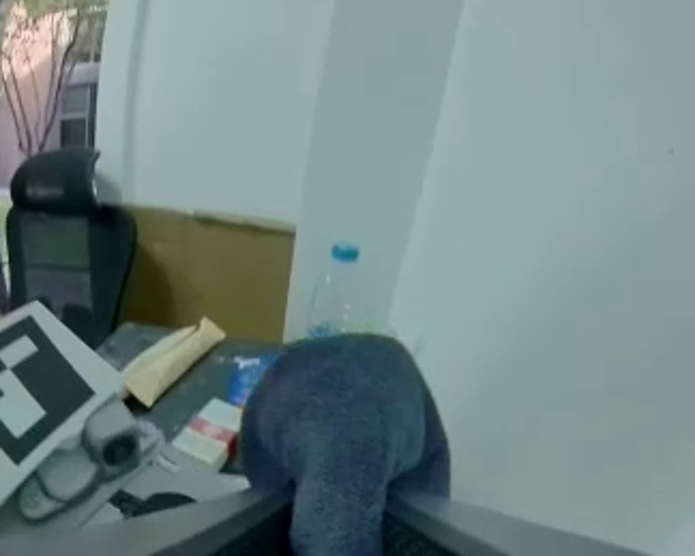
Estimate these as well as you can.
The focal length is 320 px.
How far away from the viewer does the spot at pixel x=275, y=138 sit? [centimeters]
It's about 78.5 centimeters away.

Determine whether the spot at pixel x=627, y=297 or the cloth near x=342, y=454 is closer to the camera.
Should be the cloth near x=342, y=454.

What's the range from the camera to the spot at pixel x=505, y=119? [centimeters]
The depth is 32.7 centimeters.

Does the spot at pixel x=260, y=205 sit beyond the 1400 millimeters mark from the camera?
no

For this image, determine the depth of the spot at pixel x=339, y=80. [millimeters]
Estimated at 486 millimeters.

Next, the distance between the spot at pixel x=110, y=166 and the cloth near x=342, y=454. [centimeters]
Roughly 103.3 centimeters in a straight line.

